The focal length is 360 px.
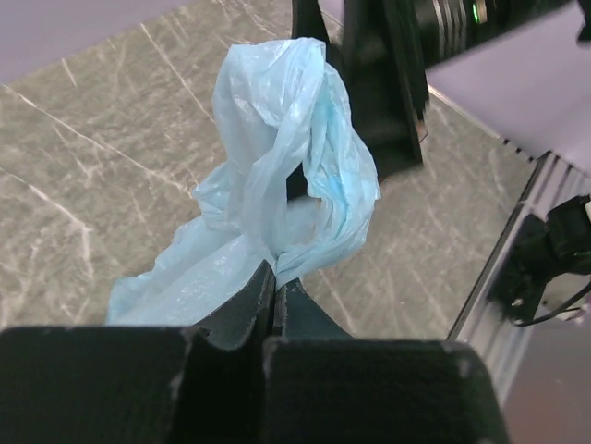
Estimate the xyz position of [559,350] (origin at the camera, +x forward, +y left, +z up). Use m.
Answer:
(0.513, -0.380, -0.180)

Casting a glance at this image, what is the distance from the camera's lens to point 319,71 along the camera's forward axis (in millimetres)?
104

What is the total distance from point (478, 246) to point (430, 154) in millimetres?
179

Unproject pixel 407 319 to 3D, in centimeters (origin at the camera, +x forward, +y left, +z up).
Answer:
(48.4, -15.2, -12.8)

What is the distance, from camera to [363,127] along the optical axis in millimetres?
180

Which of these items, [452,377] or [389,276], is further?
[389,276]

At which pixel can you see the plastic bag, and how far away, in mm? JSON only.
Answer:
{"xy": [286, 139], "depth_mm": 106}

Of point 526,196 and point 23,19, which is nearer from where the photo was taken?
point 23,19

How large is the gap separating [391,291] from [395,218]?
0.390 feet

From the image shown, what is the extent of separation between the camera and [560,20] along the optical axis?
0.582 m

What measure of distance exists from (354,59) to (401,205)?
437 millimetres

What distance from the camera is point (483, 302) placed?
520mm

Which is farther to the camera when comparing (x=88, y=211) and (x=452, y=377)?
(x=88, y=211)

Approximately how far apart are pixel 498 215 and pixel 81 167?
2.117 feet

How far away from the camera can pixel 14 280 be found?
1.312ft

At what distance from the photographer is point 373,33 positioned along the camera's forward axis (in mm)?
156

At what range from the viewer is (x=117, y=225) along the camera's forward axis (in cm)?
45.5

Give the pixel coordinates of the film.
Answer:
(260, 208)

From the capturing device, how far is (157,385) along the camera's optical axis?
0.031m
